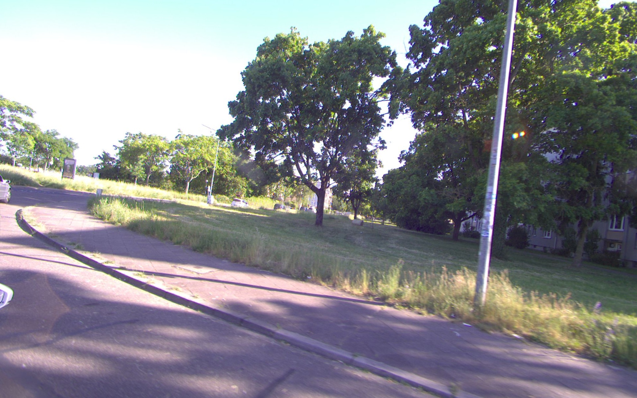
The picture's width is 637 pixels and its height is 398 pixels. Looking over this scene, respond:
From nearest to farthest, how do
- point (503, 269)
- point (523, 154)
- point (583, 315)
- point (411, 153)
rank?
point (583, 315)
point (503, 269)
point (523, 154)
point (411, 153)

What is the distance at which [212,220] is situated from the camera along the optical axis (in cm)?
1662

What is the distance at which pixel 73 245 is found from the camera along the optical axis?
7260 millimetres

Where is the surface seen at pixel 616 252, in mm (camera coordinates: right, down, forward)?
(23681, 3398, 26112)

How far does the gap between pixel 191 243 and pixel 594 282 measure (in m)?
16.1

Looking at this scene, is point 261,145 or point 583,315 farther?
point 261,145

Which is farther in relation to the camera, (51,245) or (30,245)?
(51,245)

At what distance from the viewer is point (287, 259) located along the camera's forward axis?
7.42 meters

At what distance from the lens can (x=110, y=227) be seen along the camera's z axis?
1056cm

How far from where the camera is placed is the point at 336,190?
51261mm

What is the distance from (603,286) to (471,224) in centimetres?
4697

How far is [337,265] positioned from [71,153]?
6834cm

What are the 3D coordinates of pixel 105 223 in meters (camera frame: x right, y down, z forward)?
(-7.45, 0.50, 11.36)

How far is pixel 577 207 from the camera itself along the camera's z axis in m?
22.7

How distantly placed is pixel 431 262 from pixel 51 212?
14946 mm

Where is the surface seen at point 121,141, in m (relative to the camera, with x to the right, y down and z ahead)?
(-39.10, -12.60, 64.43)

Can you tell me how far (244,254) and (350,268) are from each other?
246cm

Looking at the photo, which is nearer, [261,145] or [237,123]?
[237,123]

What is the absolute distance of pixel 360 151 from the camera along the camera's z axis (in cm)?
2307

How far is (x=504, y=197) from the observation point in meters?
14.2

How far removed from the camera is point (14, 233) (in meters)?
8.07

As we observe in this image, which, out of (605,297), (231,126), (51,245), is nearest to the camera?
(51,245)

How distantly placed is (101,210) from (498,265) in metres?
17.5
